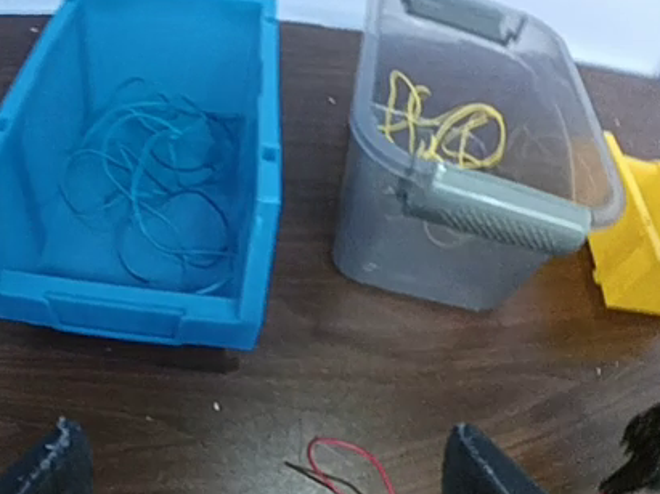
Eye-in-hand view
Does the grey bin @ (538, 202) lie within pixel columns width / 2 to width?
yes
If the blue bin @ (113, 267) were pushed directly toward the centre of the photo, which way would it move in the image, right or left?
right
